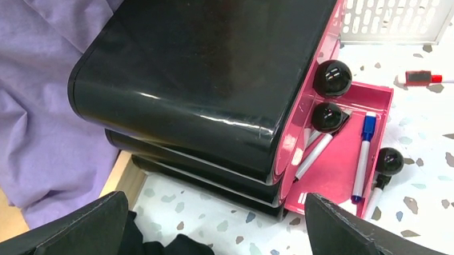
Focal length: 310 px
[request] Along the approach vector, what's the offset from the TCP to the blue marker at pixel (363, 157)?
A. 27.3 cm
B. 7.1 cm
C. 14.0 cm
D. 53.3 cm
[reply] C.
[request] Distance from the end of the fingers to the open drawer at pixel (347, 142), please.
A. 144.6 cm
B. 46.5 cm
C. 82.0 cm
D. 26.3 cm
[reply] D.
[request] Estimate the left/right move needed to align the gripper with the blue marker at pixel (363, 157).
A. right: 15.3 cm
B. left: 15.3 cm
[reply] A.
